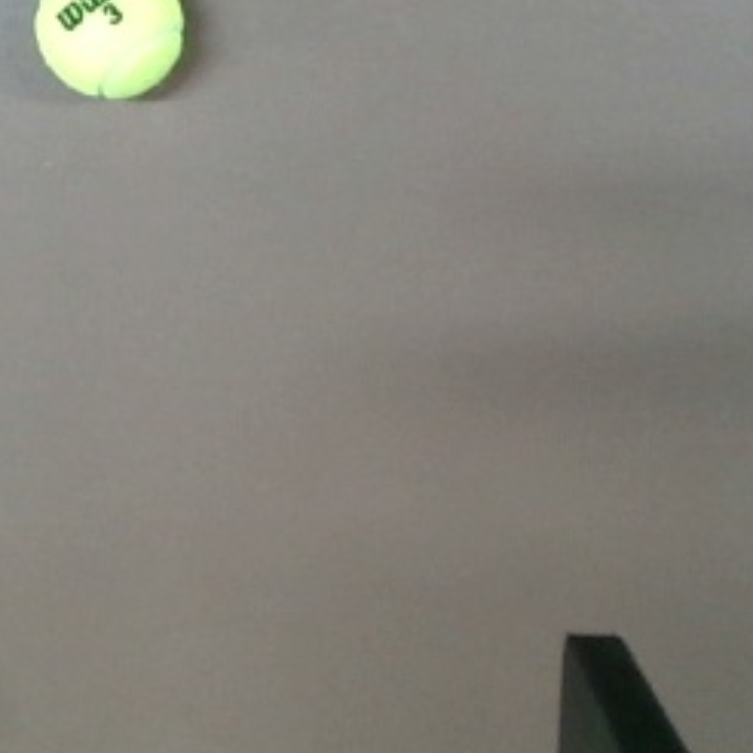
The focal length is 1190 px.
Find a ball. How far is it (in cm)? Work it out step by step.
Pixel: (111, 10)
Opposite edges: (38, 24), (182, 24)
Apparent size = 182 - 38 = 144 px
Physical size ≈ 6.5 cm
Depth = focal length · physical size / apparent size = 1190 · 6.5 / 144 = 53.7 cm
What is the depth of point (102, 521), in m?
0.637
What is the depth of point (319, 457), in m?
0.630
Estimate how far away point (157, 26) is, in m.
0.543
